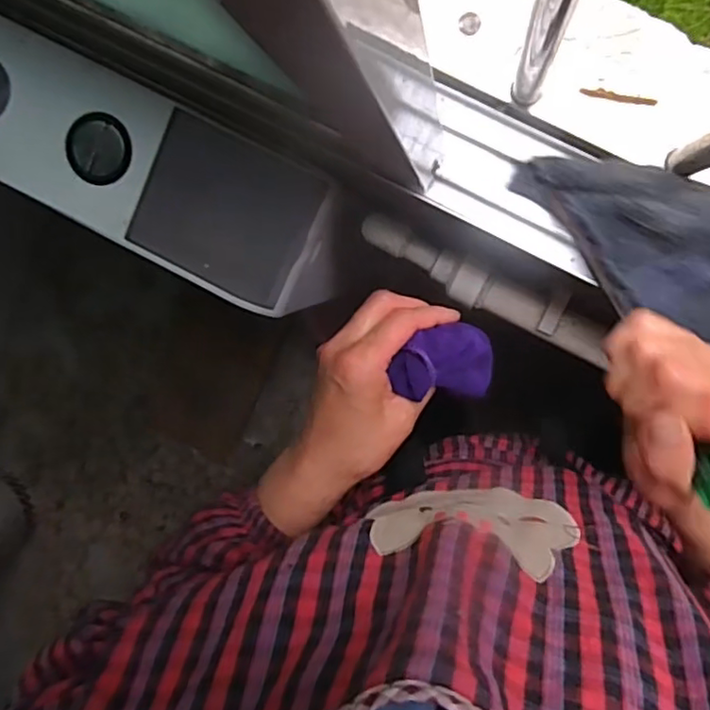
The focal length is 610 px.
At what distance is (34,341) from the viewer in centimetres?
154.6

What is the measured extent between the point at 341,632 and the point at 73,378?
1530mm

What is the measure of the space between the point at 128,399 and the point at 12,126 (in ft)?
3.67

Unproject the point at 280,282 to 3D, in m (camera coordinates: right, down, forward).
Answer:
(-0.060, -0.059, 0.500)

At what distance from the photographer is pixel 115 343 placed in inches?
61.89

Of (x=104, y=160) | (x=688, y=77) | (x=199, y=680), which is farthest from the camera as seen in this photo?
(x=104, y=160)

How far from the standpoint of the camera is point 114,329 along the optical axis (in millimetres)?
1565

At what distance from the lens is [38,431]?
1.60 m

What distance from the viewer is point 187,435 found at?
5.104 feet

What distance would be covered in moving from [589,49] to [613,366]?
0.739 ft

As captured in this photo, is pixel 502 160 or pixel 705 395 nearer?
pixel 705 395

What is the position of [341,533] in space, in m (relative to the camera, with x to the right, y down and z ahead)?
(-0.006, 0.089, 0.307)

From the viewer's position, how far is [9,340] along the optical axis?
1.53 m

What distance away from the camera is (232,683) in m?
0.24

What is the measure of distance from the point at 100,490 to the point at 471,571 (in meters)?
1.48

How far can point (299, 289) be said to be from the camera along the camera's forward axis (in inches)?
21.05

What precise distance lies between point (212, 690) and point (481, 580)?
11.5cm

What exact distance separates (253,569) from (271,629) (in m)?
0.04

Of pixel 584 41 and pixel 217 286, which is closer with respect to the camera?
pixel 584 41

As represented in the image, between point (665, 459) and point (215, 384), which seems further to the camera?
point (215, 384)

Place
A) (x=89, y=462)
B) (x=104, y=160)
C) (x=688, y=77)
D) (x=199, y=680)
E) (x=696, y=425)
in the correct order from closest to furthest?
(x=199, y=680)
(x=696, y=425)
(x=688, y=77)
(x=104, y=160)
(x=89, y=462)

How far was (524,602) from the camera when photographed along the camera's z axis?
0.845 ft

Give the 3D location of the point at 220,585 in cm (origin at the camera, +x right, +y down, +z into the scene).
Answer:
(-6.3, 10.8, 29.2)
